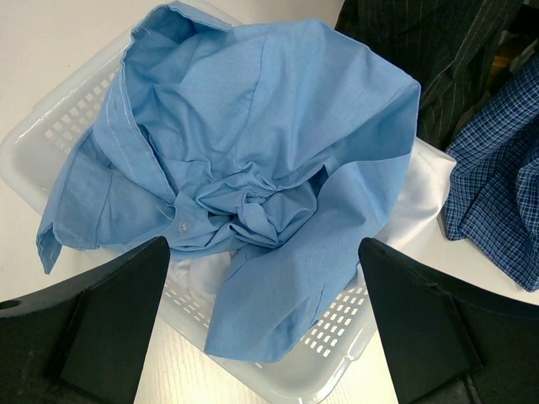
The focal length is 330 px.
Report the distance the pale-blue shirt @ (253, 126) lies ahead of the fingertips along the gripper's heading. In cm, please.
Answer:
14.2 centimetres
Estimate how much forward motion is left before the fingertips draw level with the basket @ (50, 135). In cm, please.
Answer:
16.3 centimetres
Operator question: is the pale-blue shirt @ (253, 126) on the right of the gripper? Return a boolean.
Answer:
False
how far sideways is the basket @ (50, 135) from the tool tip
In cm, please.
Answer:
Left by 20.5 centimetres
